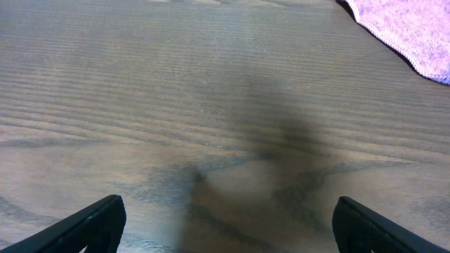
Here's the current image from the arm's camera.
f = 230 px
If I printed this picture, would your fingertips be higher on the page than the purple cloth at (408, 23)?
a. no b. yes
a
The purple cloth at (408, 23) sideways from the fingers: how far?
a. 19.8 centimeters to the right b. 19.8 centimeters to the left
a
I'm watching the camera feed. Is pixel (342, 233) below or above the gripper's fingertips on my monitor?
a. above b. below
b
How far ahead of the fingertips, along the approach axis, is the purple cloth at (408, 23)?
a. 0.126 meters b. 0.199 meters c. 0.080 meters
b
